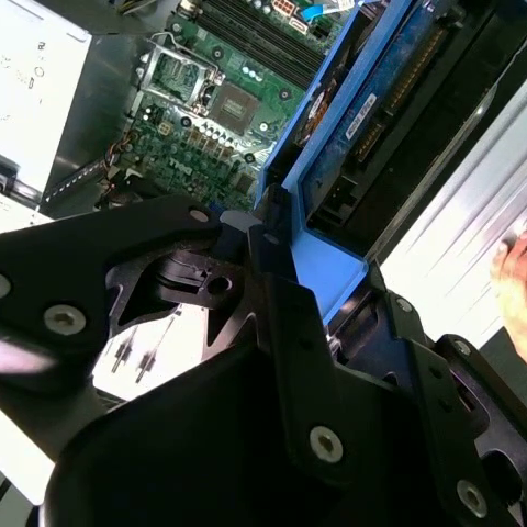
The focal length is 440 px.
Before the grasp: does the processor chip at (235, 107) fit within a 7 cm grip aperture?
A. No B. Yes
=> B
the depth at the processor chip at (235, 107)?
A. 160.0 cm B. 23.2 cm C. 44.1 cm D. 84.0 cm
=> C
